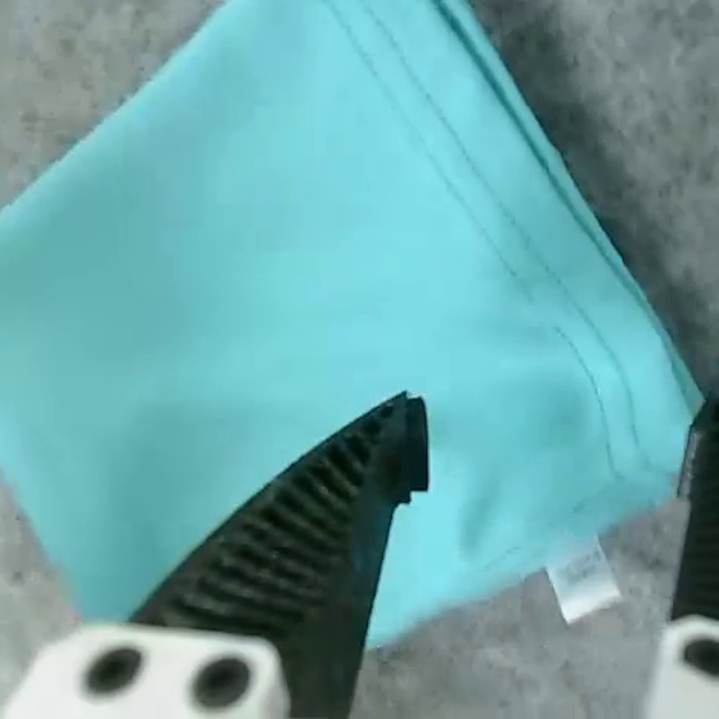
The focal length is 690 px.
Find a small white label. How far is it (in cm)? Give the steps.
Pixel: (581, 578)
Endpoints: (568, 548), (595, 610)
Size in pixels = sqrt((595 - 568)^2 + (610 - 548)^2) = 68 px
Actual size ≈ 1.8 cm
Depth = focal length * actual size / size in pixels = 690 * 1.8 / 68 = 18.3 cm
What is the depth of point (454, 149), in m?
0.160
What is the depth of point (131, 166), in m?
0.175
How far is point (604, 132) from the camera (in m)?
0.158
